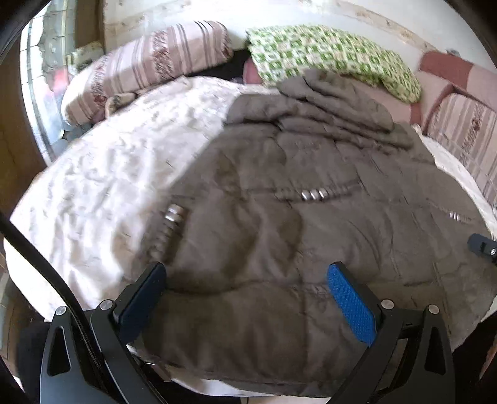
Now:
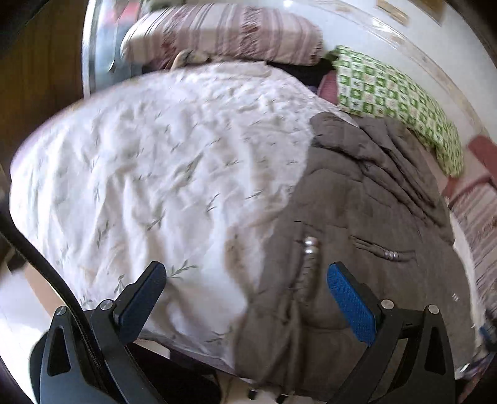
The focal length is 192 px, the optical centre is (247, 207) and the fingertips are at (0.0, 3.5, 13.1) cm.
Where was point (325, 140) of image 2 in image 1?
[230, 118]
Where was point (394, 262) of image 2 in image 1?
[323, 202]
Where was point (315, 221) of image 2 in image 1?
[187, 191]
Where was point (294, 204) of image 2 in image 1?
[173, 184]
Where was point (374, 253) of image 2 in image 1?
[284, 199]
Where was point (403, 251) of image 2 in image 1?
[337, 186]
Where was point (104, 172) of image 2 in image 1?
[54, 217]
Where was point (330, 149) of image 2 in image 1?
[238, 124]
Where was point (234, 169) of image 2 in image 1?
[137, 178]
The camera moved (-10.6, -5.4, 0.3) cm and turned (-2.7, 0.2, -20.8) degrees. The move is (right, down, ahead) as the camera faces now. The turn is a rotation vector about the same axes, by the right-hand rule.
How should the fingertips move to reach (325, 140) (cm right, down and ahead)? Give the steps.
In image 1: (230, 118)
Lens distortion: too large to triangulate
Estimated depth ≈ 30.2 cm
Right of the camera ≈ 13.8 cm
Down from the camera ≈ -11.7 cm
From the fingertips = (right, down, depth) - fingertips = (13.8, -11.7, 30.2) - (0.0, 3.5, 13.1) = (13.8, -15.2, 17.1) cm
Would the fingertips close on that exact spot? no
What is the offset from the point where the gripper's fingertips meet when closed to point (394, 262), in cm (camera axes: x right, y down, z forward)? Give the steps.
In image 1: (323, 202)
Lens distortion: too large to triangulate
Estimated depth ≈ 17.3 cm
Right of the camera ≈ 17.6 cm
Down from the camera ≈ 6.6 cm
From the fingertips = (right, down, depth) - fingertips = (17.6, 6.6, 17.3) - (0.0, 3.5, 13.1) = (17.6, 3.1, 4.2) cm
Would the fingertips close on that exact spot? no
